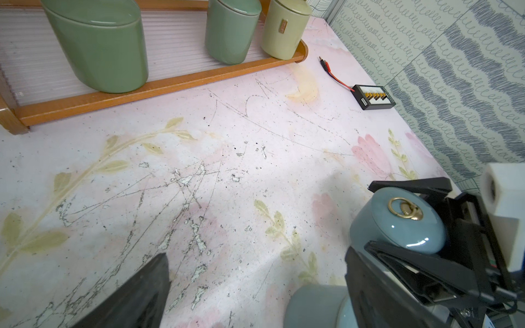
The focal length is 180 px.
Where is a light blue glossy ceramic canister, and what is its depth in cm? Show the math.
Position in the image: (396, 219)
Opposite edges: (388, 187), (399, 246)
Apparent size = √((399 - 388)² + (246 - 187)²) = 60 px
True size ≈ 6.4 cm
Distance = focal length · true size / apparent size = 180 · 6.4 / 60 = 19.2 cm
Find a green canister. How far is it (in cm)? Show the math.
Position in the image: (288, 12)
Opposite edges: (266, 19), (302, 33)
Apparent size = √((302 - 266)² + (33 - 19)²) = 39 px
True size ≈ 7.3 cm
Distance = focal length · true size / apparent size = 180 · 7.3 / 39 = 33.7 cm
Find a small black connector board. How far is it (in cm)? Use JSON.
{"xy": [372, 97], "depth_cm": 49.8}
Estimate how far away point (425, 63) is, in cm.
54.4
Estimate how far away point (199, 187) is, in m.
0.231
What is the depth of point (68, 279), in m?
0.155
